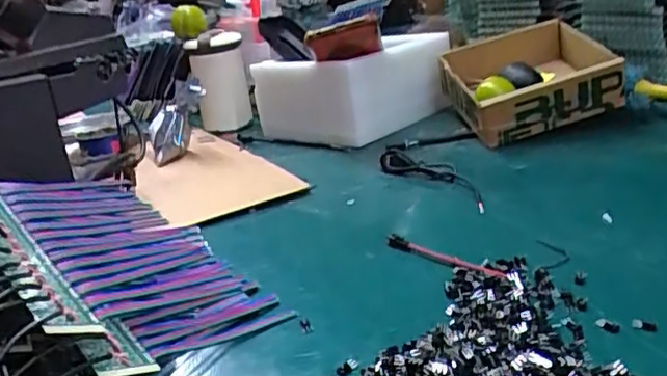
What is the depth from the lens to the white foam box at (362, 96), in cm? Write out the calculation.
Edge pixels: (254, 89), (449, 48)
Real size across the line of sight ≈ 25.1 cm
Size in pixels = sqrt((449 - 254)^2 + (89 - 48)^2) = 199 px
Focal length ≈ 630 px
Distance = focal length * real size / size in pixels = 630 * 25.1 / 199 = 79.5 cm
